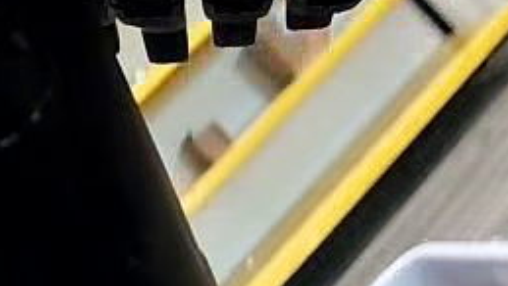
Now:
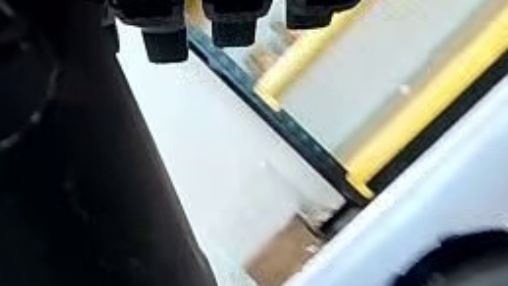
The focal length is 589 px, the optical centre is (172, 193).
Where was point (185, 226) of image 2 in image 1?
on the gripper
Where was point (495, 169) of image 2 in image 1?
out of view
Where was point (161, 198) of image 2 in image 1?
on the gripper
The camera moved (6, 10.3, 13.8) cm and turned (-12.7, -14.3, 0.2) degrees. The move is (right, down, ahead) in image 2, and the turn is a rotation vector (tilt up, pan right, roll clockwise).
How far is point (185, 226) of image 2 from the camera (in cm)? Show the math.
Match in image 1: it moves with the camera, so can't triangulate
Estimated depth: about 6.9 cm
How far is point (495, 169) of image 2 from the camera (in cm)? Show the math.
Match in image 1: out of view, so can't triangulate
Estimated depth: about 42.3 cm
